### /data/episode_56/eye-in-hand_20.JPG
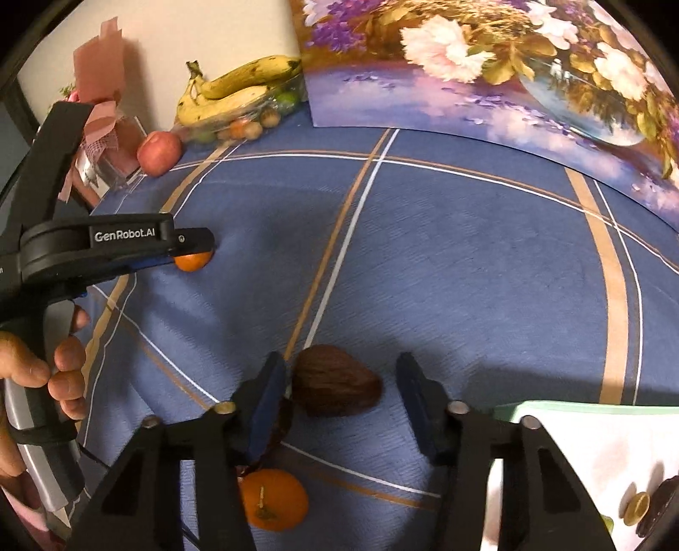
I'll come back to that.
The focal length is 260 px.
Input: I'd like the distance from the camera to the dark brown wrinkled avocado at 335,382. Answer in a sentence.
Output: Along the camera's viewing axis, the dark brown wrinkled avocado at 335,382 is 104 mm out.
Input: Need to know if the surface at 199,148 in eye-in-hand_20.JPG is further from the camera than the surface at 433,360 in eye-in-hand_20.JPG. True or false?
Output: True
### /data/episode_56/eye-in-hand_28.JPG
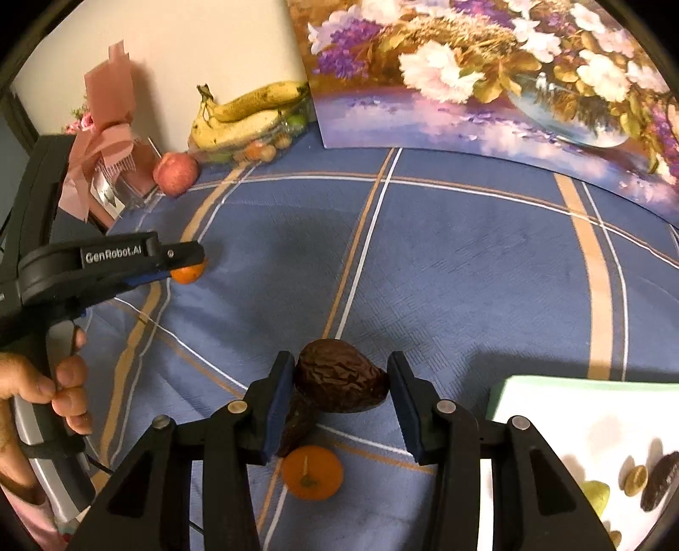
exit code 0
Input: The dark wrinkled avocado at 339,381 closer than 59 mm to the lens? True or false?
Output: False
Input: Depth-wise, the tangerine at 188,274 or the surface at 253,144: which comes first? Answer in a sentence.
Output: Of the tangerine at 188,274 and the surface at 253,144, the lower depth value goes to the tangerine at 188,274.
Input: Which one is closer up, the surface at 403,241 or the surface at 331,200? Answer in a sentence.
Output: Of the surface at 403,241 and the surface at 331,200, nearest the camera position is the surface at 403,241.
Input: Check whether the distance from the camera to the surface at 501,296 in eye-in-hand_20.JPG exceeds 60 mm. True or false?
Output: True
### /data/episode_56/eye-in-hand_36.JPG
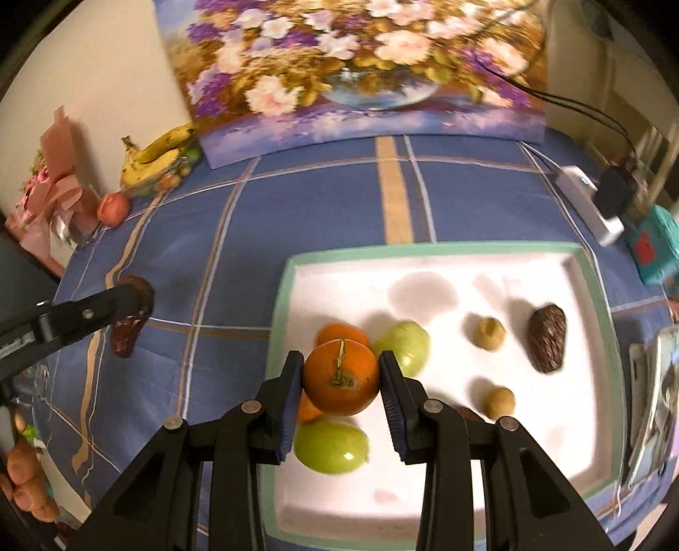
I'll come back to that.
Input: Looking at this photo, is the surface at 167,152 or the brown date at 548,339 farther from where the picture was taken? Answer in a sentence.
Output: For the surface at 167,152 versus the brown date at 548,339, the deeper object is the surface at 167,152.
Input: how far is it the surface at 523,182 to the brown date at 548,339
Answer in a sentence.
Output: From the surface at 523,182 to the brown date at 548,339 it is 220 mm.
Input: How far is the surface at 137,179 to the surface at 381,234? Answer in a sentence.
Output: The estimated distance from the surface at 381,234 to the surface at 137,179 is 477 mm.
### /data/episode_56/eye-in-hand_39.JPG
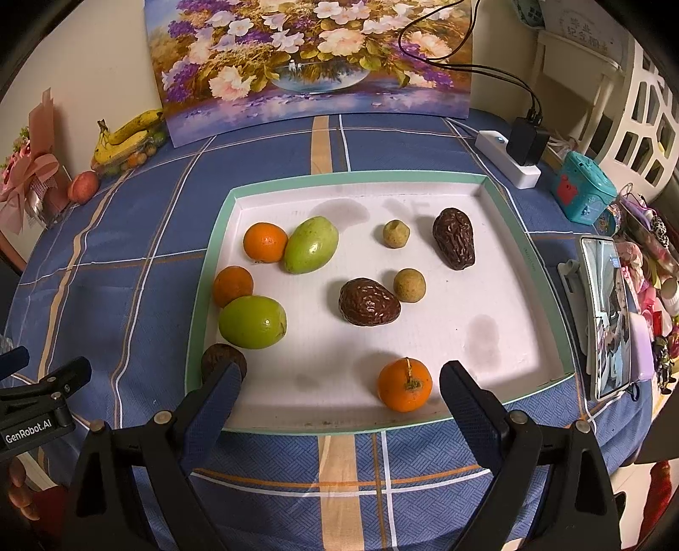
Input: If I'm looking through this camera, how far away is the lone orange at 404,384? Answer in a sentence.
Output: The distance from the camera to the lone orange at 404,384 is 147 mm.
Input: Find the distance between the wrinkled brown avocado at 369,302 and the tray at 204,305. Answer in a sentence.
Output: Between the wrinkled brown avocado at 369,302 and the tray at 204,305, the distance is 130 mm.
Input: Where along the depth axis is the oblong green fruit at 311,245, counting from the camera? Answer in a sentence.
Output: Along the camera's viewing axis, the oblong green fruit at 311,245 is 196 mm out.
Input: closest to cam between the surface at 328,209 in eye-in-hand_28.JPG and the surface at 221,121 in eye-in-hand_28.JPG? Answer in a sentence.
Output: Out of the surface at 328,209 in eye-in-hand_28.JPG and the surface at 221,121 in eye-in-hand_28.JPG, closest to the camera is the surface at 328,209 in eye-in-hand_28.JPG.
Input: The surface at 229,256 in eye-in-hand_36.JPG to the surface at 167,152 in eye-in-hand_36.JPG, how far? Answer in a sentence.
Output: From the surface at 229,256 in eye-in-hand_36.JPG to the surface at 167,152 in eye-in-hand_36.JPG it is 305 mm.
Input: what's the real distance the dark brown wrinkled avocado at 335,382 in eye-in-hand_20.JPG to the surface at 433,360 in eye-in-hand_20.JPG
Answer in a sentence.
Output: The estimated distance from the surface at 433,360 in eye-in-hand_20.JPG to the dark brown wrinkled avocado at 335,382 in eye-in-hand_20.JPG is 54 mm.
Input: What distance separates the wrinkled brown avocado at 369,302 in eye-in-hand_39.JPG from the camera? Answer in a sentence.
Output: The wrinkled brown avocado at 369,302 in eye-in-hand_39.JPG appears at a camera distance of 174 mm.
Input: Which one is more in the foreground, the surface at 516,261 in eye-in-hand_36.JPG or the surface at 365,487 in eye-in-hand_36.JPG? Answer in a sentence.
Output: Checking the surface at 516,261 in eye-in-hand_36.JPG against the surface at 365,487 in eye-in-hand_36.JPG, the one with less depth is the surface at 365,487 in eye-in-hand_36.JPG.
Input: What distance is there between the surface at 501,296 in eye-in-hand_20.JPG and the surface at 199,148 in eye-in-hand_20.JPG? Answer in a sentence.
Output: The distance of the surface at 501,296 in eye-in-hand_20.JPG from the surface at 199,148 in eye-in-hand_20.JPG is about 430 mm.
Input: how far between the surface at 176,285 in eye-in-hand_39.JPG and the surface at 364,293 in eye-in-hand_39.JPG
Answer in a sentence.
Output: The segment joining the surface at 176,285 in eye-in-hand_39.JPG and the surface at 364,293 in eye-in-hand_39.JPG has a length of 186 mm.
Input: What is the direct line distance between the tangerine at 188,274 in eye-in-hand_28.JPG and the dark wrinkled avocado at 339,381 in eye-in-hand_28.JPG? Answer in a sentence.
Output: The distance of the tangerine at 188,274 in eye-in-hand_28.JPG from the dark wrinkled avocado at 339,381 in eye-in-hand_28.JPG is about 169 mm.
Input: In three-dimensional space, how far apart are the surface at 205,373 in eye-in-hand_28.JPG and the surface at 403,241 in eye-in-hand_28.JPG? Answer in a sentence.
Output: A straight line from the surface at 205,373 in eye-in-hand_28.JPG to the surface at 403,241 in eye-in-hand_28.JPG would be 195 mm long.
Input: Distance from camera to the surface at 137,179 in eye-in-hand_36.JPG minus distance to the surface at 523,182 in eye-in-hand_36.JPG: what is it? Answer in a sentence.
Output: Compared with the surface at 523,182 in eye-in-hand_36.JPG, the surface at 137,179 in eye-in-hand_36.JPG is farther from the lens by 110 mm.
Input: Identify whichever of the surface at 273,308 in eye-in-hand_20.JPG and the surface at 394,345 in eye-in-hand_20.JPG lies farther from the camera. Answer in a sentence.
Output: Comparing the surface at 273,308 in eye-in-hand_20.JPG with the surface at 394,345 in eye-in-hand_20.JPG, the object at greater depth is the surface at 273,308 in eye-in-hand_20.JPG.
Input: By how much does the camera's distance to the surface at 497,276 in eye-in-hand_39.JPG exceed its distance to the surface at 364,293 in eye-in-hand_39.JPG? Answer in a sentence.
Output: Behind the surface at 364,293 in eye-in-hand_39.JPG, at a greater camera distance, sits the surface at 497,276 in eye-in-hand_39.JPG, by 33 mm.
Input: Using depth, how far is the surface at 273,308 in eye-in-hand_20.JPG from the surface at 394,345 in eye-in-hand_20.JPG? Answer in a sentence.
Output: The direct distance between the surface at 273,308 in eye-in-hand_20.JPG and the surface at 394,345 in eye-in-hand_20.JPG works out to 77 mm.
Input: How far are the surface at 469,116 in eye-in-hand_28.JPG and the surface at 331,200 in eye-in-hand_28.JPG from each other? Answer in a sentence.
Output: distance from the surface at 469,116 in eye-in-hand_28.JPG to the surface at 331,200 in eye-in-hand_28.JPG is roughly 178 mm
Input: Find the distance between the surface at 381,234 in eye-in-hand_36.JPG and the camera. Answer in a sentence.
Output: Judging by eye, the surface at 381,234 in eye-in-hand_36.JPG is 244 mm from the camera.
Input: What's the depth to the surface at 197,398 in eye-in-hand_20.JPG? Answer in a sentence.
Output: The camera sees the surface at 197,398 in eye-in-hand_20.JPG at a depth of 141 mm.
